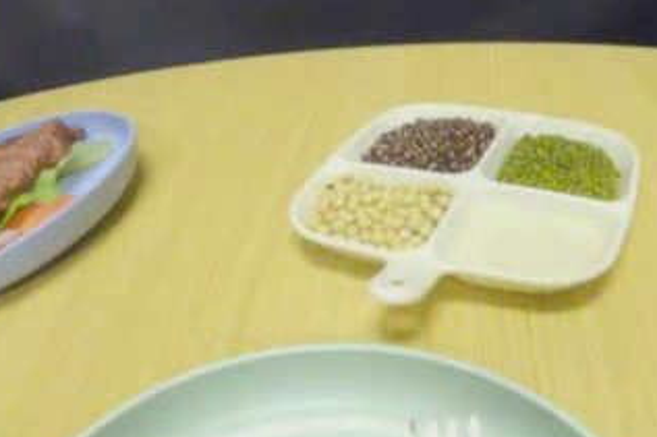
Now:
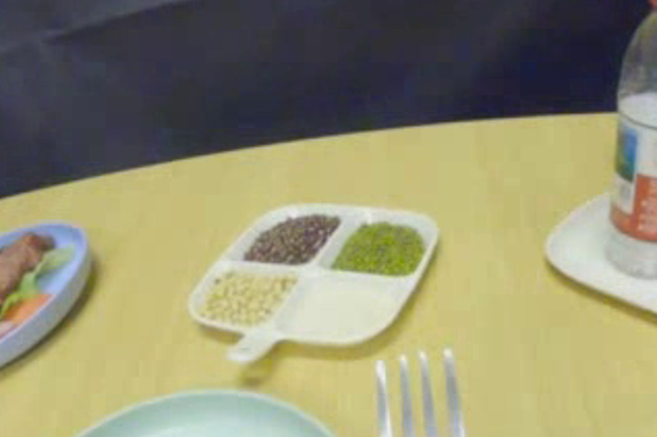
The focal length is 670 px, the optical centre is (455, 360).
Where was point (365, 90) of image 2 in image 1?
[481, 5]
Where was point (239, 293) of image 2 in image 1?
[366, 203]
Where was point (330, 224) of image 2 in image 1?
[482, 130]
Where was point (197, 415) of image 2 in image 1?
[328, 381]
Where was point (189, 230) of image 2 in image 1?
[278, 126]
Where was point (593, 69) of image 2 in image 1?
out of view
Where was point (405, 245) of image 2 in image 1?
[593, 165]
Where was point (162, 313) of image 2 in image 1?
[244, 225]
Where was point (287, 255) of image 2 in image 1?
[428, 162]
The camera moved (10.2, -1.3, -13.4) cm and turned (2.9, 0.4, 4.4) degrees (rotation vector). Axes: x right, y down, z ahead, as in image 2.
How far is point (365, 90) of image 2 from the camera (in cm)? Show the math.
Same point in image 1: (481, 5)
Lens distortion: too large to triangulate
Estimated depth ≈ 76.3 cm
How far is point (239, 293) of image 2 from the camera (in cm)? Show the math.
Same point in image 1: (366, 203)
Lens distortion: too large to triangulate
Estimated depth ≈ 45.8 cm
